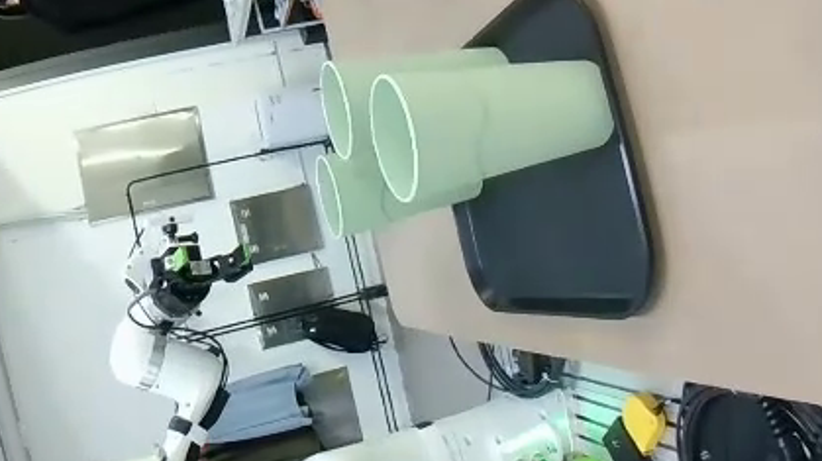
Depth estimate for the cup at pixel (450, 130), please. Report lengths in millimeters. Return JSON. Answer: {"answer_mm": 429}
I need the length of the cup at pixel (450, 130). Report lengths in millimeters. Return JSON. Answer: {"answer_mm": 171}
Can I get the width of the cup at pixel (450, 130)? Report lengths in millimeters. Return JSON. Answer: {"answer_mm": 72}
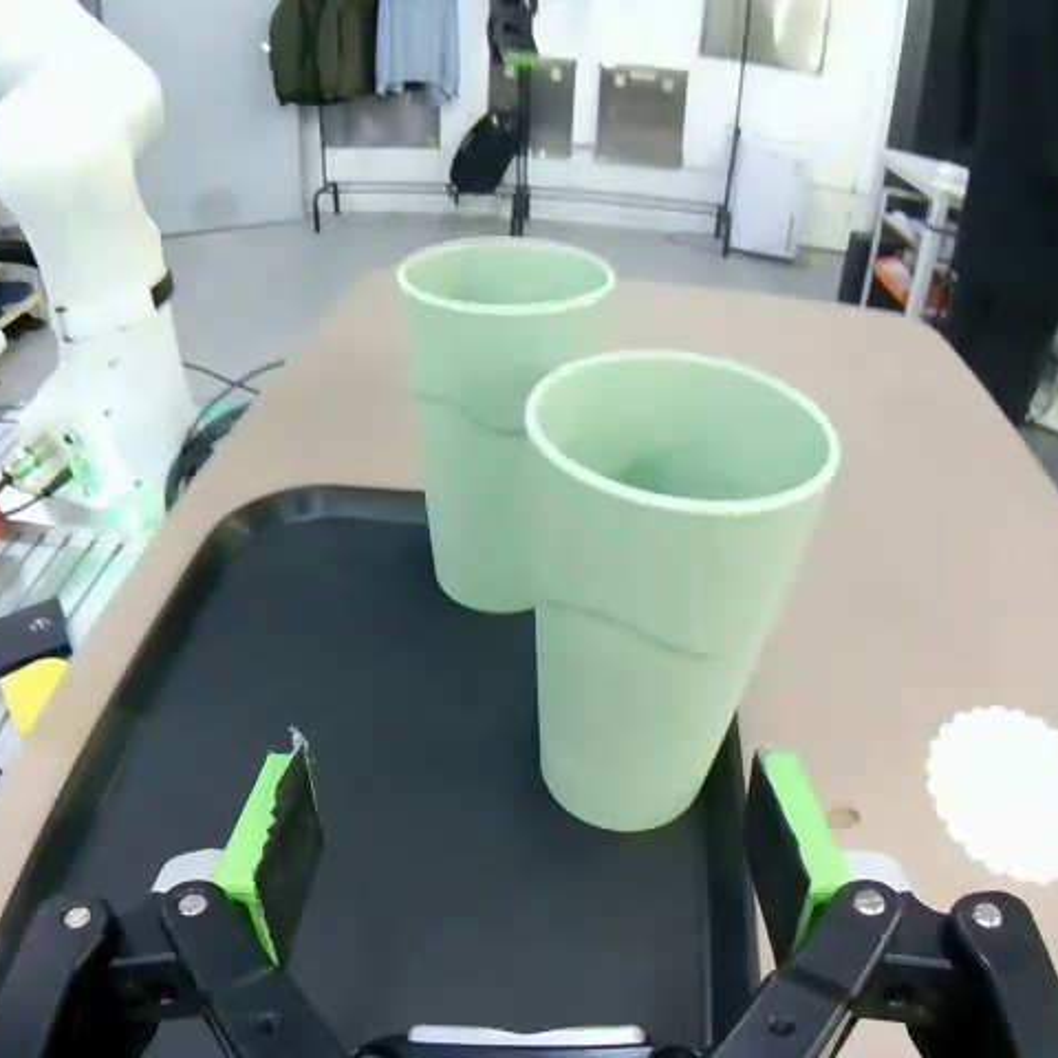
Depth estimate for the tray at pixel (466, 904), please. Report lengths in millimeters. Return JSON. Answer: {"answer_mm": 262}
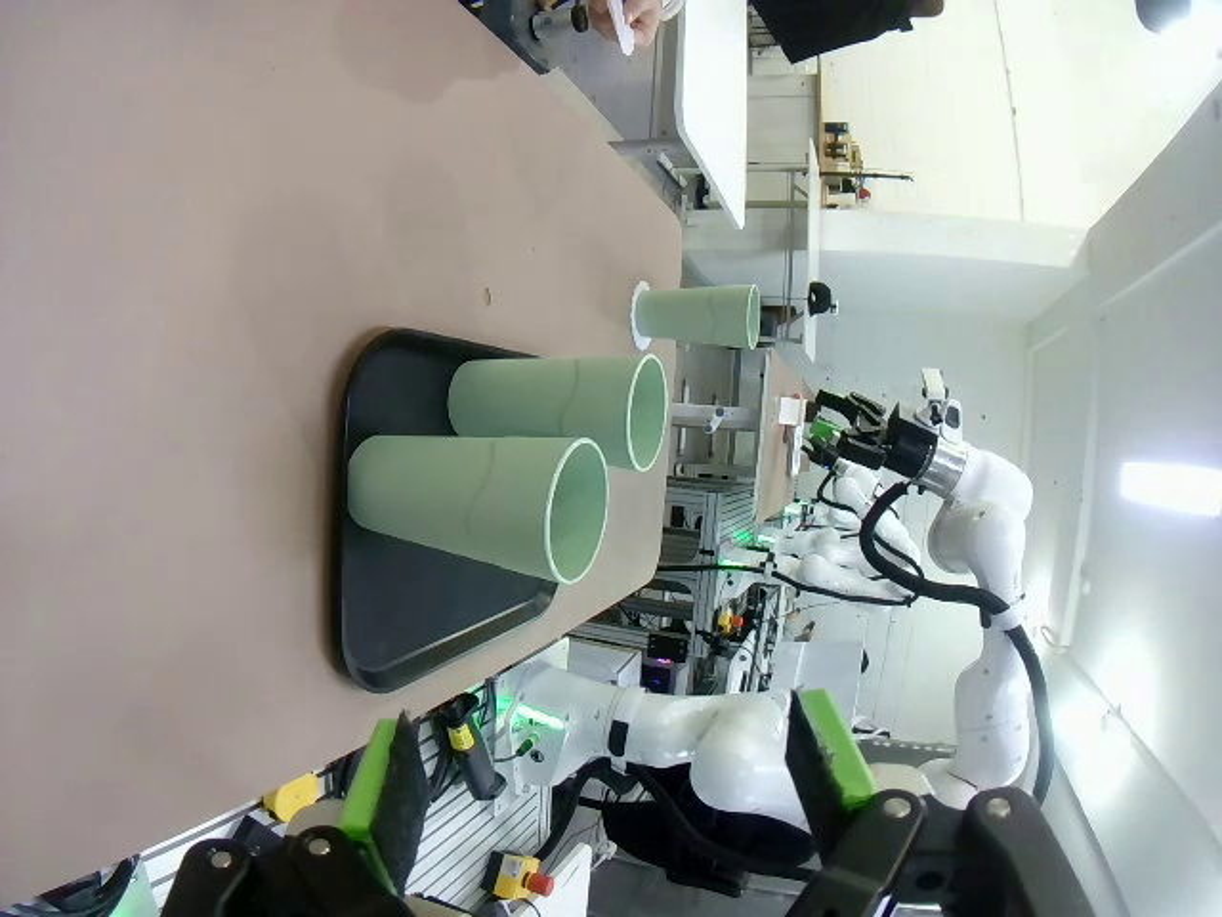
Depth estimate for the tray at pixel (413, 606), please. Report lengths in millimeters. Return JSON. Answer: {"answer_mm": 522}
